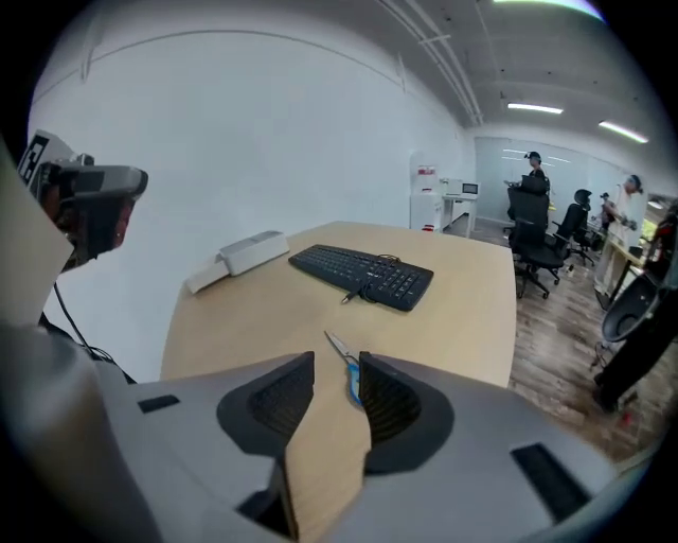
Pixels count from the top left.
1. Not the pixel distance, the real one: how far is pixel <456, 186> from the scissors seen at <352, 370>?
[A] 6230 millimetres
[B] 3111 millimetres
B
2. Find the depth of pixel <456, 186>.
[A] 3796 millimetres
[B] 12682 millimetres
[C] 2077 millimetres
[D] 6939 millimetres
C
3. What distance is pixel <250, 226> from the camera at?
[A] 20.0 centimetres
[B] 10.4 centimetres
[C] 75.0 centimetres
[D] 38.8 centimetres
C
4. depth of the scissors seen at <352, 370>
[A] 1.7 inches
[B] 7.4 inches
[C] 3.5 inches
B
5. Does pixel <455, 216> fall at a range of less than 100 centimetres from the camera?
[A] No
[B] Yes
A
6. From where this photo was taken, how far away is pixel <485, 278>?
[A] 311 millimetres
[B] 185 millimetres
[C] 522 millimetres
A
